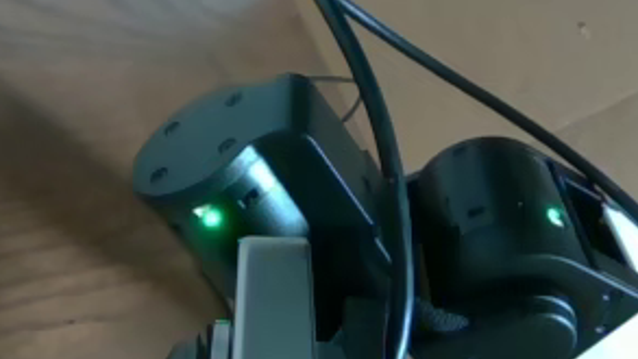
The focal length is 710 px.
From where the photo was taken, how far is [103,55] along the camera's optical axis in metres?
0.577

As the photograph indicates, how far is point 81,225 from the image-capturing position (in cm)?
46.3

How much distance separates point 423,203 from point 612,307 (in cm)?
7.6

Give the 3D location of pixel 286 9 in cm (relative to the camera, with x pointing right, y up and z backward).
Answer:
(-5.2, 26.7, -109.4)

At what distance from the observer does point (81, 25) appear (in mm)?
567

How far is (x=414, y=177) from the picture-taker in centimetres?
30.2

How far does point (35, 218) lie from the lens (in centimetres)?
42.9

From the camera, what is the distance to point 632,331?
270 millimetres

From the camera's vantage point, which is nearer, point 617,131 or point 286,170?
point 286,170

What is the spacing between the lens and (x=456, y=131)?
107.4cm

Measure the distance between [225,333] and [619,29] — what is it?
99.7cm

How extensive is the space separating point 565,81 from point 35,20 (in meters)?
0.741

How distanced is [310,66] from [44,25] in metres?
0.583

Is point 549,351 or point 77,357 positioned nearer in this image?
point 549,351

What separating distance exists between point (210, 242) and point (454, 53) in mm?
870

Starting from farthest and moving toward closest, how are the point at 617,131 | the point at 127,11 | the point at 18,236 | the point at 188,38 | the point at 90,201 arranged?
1. the point at 617,131
2. the point at 188,38
3. the point at 127,11
4. the point at 90,201
5. the point at 18,236

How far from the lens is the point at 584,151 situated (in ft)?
3.327

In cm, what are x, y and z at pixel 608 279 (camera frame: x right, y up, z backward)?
(10.0, -3.4, -25.4)

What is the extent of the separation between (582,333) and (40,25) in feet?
1.411

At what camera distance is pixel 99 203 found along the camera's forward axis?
48.9 cm

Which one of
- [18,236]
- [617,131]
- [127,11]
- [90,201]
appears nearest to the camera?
[18,236]

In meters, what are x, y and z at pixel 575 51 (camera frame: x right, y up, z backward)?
(0.355, 0.179, -0.992)

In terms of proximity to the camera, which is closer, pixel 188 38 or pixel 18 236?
pixel 18 236
